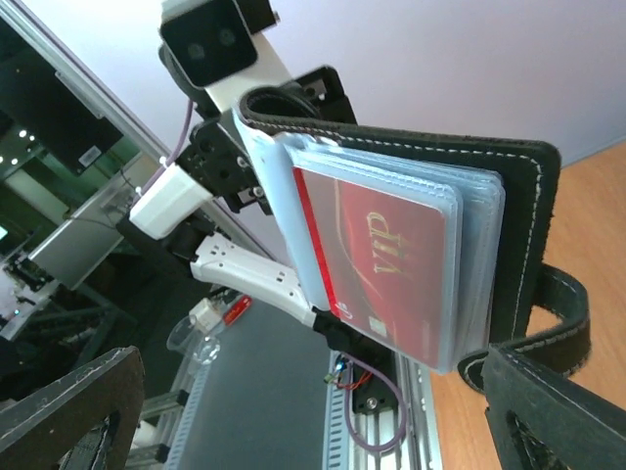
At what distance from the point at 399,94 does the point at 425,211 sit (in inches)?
24.44

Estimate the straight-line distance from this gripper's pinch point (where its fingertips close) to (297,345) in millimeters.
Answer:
667

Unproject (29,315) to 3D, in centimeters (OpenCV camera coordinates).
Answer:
(-215.7, 64.2, 292.6)

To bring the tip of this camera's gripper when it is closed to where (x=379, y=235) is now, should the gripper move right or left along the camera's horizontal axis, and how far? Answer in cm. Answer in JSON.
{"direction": "right", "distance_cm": 2.1}

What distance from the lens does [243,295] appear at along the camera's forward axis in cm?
98.0

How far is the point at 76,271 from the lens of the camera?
0.917 metres

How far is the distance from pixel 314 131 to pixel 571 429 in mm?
96

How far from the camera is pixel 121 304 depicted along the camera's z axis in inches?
144.15

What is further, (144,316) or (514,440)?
(144,316)

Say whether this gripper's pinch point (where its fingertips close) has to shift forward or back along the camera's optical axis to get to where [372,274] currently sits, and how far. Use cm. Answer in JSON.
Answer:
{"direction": "forward", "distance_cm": 3.8}

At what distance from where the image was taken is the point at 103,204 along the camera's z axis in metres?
0.888

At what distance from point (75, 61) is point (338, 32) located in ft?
1.551

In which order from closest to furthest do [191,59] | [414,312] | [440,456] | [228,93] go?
[414,312] → [191,59] → [228,93] → [440,456]

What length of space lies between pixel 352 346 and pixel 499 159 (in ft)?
1.622

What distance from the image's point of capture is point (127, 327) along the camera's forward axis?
3.413 meters

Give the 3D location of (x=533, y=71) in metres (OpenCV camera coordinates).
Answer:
(0.362, -0.260, 0.617)

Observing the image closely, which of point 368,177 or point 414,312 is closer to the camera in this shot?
point 368,177

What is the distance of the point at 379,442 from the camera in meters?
0.509

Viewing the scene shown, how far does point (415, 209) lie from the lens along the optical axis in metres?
0.104

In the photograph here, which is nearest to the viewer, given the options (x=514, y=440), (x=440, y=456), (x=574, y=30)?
(x=514, y=440)

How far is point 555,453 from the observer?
2.68 inches

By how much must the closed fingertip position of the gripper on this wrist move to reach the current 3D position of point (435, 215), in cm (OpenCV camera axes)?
(3.2, -3.8, 0.6)

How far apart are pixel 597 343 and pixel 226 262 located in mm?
459

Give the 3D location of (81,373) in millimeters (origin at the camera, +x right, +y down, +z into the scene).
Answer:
(-46, 28, 76)

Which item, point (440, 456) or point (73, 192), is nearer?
point (440, 456)

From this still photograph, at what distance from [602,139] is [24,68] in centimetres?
107.2

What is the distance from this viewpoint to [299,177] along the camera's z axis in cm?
13.1
